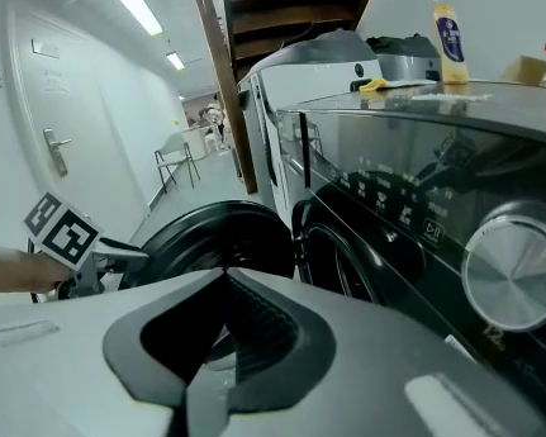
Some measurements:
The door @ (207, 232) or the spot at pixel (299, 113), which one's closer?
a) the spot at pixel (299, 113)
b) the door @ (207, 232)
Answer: a
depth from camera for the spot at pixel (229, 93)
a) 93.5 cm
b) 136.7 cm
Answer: b
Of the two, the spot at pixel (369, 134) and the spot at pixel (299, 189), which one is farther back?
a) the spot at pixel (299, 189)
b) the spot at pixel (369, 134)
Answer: a
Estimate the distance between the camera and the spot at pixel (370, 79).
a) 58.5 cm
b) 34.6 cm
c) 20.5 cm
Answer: a
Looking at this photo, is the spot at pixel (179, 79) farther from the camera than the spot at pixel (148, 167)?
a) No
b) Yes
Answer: b
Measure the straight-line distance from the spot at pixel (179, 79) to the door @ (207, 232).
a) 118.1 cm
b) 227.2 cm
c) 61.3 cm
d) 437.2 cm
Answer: d
